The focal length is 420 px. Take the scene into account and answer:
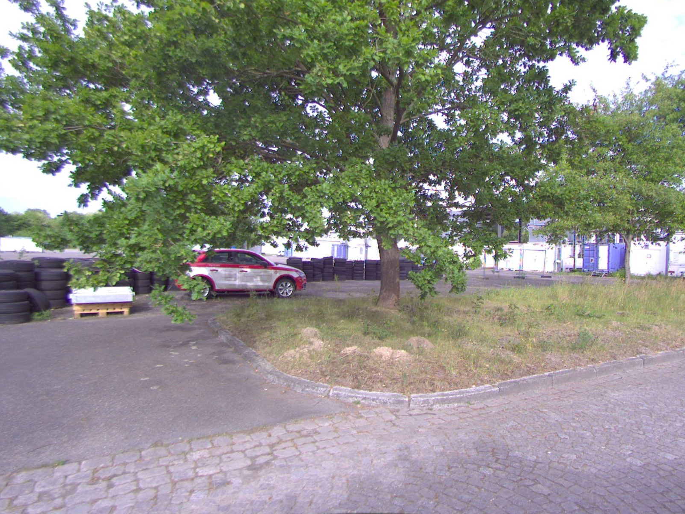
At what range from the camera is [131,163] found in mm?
4809

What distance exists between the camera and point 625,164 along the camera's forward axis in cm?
1519

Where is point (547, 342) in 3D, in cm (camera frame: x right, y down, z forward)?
(310, 125, 616)

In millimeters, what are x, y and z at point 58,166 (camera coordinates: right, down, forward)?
(-3578, -1099, 5607)

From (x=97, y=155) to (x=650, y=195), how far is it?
54.0ft

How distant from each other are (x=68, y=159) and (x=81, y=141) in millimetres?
229

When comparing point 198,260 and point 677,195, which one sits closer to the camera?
point 198,260

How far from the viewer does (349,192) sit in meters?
4.60

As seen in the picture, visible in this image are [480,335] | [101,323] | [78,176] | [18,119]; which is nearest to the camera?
[18,119]

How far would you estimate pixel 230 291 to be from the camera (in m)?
13.6

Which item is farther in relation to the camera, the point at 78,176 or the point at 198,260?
the point at 198,260

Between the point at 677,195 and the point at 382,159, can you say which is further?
the point at 677,195

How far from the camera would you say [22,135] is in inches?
166

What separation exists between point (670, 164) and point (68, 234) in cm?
1823

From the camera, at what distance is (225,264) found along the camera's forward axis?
1265 centimetres

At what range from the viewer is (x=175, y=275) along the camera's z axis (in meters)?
3.87

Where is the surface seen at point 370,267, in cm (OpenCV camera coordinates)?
(153, 53, 2201)

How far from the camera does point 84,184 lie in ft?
17.6

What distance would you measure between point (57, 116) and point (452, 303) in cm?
855

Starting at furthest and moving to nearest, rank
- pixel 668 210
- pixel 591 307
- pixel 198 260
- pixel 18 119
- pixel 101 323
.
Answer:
pixel 668 210, pixel 198 260, pixel 591 307, pixel 101 323, pixel 18 119

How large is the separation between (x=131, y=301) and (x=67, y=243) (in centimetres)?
633

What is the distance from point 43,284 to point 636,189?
18.2 m

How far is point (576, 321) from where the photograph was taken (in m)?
7.72
